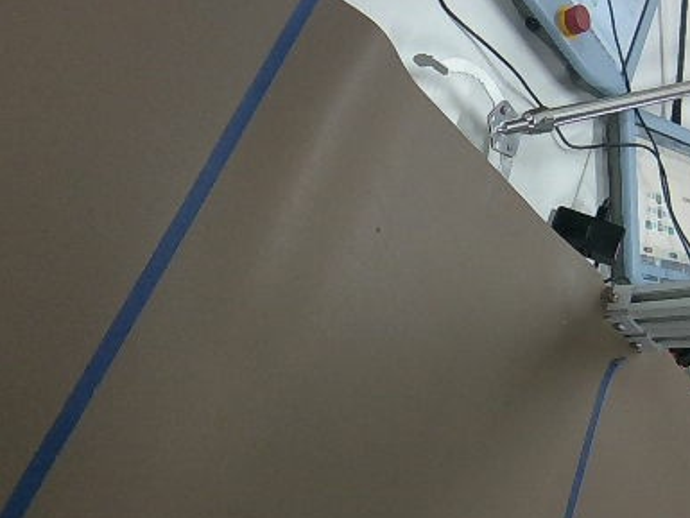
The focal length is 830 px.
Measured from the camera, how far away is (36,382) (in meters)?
0.402

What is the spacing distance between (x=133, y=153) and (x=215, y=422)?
0.151 meters

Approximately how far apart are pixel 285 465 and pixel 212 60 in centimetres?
23.8

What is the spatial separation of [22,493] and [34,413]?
3.7 centimetres

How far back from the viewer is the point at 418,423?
0.555 meters

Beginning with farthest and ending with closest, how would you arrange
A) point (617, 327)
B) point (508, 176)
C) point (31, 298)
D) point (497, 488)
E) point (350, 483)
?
1. point (508, 176)
2. point (617, 327)
3. point (497, 488)
4. point (350, 483)
5. point (31, 298)

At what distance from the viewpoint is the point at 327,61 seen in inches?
21.43

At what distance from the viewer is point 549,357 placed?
656mm

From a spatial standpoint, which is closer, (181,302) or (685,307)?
(181,302)

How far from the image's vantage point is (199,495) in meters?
0.447

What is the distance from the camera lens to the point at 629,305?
0.692 m

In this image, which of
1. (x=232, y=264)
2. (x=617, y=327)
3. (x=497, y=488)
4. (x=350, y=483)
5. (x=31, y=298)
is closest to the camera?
(x=31, y=298)

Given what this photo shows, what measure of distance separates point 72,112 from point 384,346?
0.238 meters

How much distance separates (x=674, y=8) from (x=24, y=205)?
95.1 cm

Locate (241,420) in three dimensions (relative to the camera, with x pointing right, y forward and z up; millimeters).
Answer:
(-58, 470, -91)

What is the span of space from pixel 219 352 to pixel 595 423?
0.366 metres

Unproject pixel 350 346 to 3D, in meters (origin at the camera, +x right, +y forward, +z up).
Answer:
(0.004, 0.527, -0.056)

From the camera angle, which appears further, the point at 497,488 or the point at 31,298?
the point at 497,488

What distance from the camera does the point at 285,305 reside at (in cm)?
49.9

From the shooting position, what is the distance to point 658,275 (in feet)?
3.039

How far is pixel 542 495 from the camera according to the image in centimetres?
62.9

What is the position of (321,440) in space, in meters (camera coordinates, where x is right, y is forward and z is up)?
(-0.014, 0.503, -0.110)

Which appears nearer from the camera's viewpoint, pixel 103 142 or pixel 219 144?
pixel 103 142
